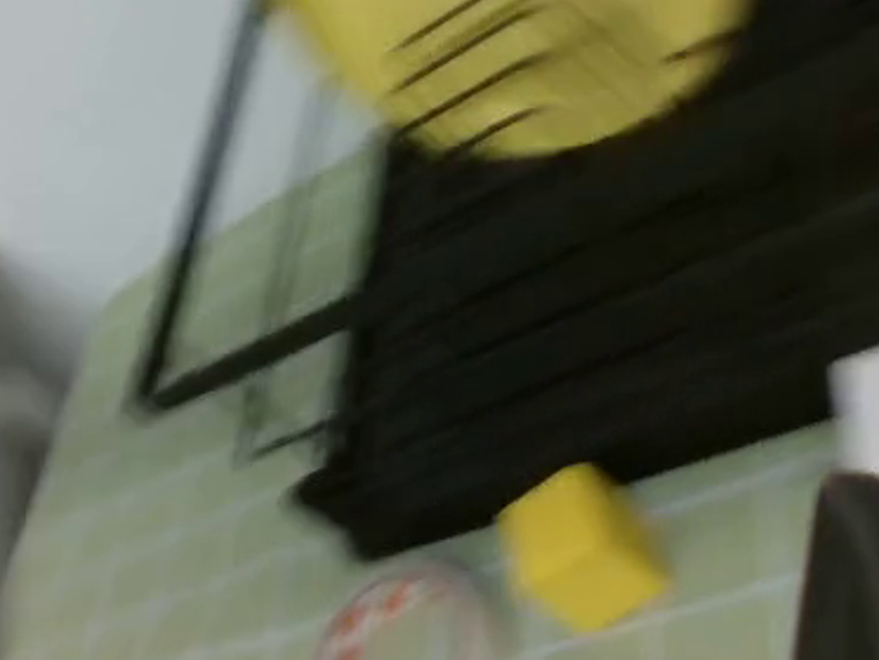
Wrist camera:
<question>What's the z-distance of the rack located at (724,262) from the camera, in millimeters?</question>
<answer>~504 millimeters</answer>
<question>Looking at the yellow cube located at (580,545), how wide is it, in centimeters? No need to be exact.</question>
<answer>~5 centimeters</answer>
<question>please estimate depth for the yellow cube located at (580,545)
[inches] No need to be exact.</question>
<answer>~19 inches</answer>
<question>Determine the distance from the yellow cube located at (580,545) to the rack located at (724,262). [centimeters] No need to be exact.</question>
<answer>~11 centimeters</answer>
